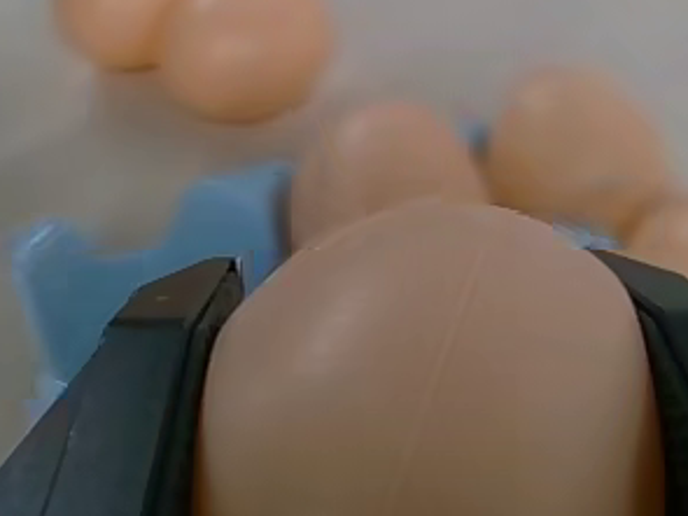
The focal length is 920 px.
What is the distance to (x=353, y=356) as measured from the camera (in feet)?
0.219

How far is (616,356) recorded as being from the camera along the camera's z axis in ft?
0.230

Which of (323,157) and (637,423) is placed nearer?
(637,423)

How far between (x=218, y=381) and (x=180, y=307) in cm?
1.0

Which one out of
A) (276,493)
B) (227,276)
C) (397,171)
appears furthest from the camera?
(397,171)

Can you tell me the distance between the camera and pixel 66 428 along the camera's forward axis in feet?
0.218

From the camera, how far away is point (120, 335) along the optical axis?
7.5cm

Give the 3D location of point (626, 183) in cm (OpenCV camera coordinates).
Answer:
(6.2, -1.7, 20.1)

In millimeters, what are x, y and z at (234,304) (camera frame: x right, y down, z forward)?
(-10, 4, 88)

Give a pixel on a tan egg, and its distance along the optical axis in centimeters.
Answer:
(427, 505), 6.3 centimeters

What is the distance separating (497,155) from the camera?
0.683 feet

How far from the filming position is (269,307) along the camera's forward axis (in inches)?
2.94

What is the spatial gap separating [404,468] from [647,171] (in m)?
0.158

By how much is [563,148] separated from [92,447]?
157 mm

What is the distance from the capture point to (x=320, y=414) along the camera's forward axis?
0.065 meters

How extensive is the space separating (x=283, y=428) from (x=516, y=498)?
0.017 metres

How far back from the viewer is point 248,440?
0.066 m

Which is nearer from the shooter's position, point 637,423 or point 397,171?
point 637,423
